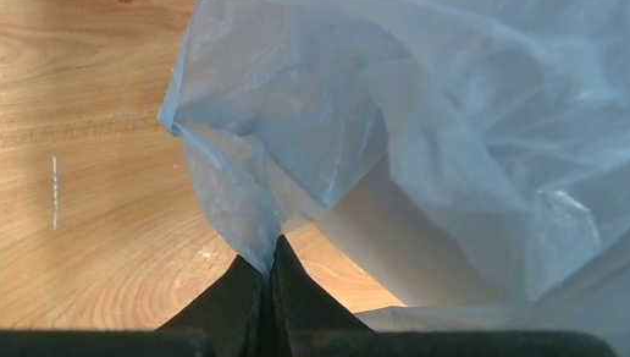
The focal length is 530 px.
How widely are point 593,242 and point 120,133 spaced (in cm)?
16.0

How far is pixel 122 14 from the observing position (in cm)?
15.2

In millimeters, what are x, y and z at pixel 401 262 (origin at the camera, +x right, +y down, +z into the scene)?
(28, 28, 179)

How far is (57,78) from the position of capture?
14.7 cm

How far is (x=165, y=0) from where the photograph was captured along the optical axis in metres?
0.158

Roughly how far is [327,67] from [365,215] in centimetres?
4.8

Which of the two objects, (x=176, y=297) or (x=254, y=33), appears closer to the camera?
(x=254, y=33)

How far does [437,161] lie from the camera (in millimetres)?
164

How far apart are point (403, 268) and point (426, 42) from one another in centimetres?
7.4

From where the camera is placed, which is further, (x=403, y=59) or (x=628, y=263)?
(x=628, y=263)

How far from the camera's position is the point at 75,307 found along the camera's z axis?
16.5 cm

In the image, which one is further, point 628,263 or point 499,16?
point 628,263

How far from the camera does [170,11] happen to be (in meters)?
0.159

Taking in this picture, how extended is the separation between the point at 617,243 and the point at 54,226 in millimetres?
187

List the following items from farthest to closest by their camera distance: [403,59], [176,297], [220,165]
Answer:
[176,297] → [403,59] → [220,165]

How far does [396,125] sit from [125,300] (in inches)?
4.15

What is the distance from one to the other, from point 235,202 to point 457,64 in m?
0.083

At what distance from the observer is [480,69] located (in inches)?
6.56

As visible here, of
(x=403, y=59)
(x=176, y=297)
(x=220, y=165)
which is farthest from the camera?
(x=176, y=297)

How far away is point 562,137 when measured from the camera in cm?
17.7

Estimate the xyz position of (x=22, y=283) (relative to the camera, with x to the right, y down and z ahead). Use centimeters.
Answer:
(-9.0, 3.2, 15.5)

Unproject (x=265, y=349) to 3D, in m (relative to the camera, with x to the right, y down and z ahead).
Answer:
(-0.007, 0.023, 0.072)

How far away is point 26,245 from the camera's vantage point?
0.503 ft
